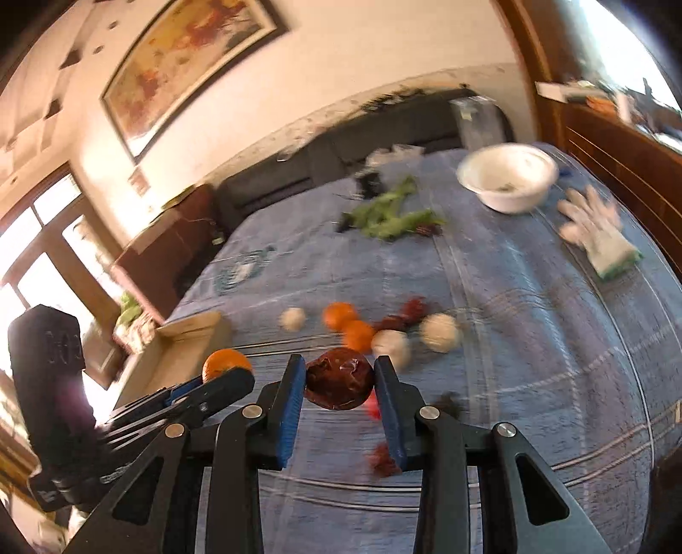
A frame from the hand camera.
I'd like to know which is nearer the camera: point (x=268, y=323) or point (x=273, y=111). point (x=268, y=323)
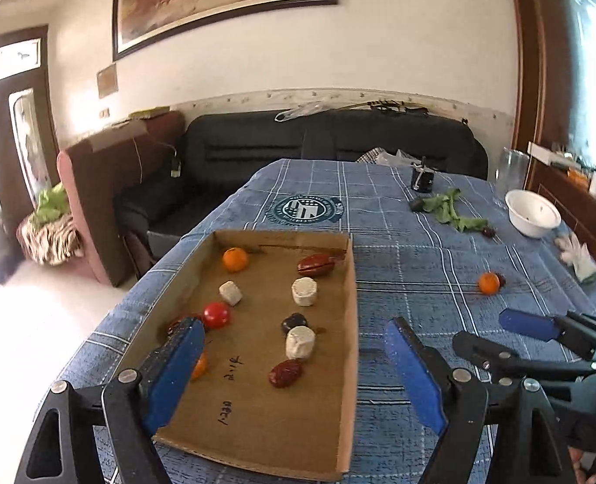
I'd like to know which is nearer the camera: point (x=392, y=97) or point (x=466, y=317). point (x=466, y=317)
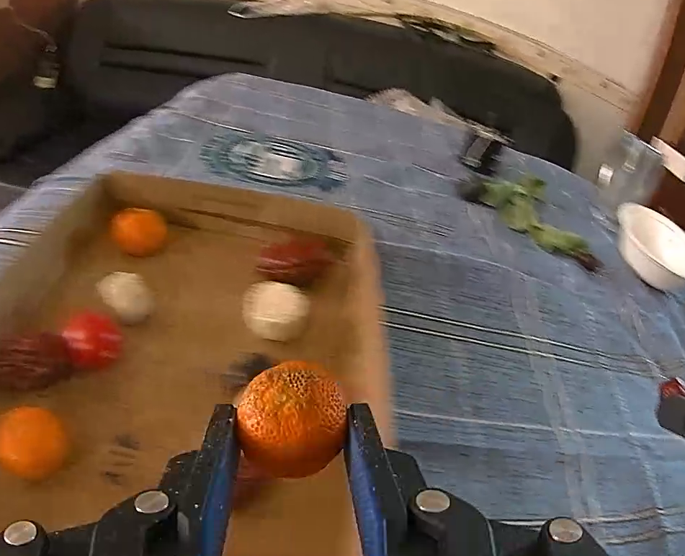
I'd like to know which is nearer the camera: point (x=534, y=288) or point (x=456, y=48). point (x=534, y=288)
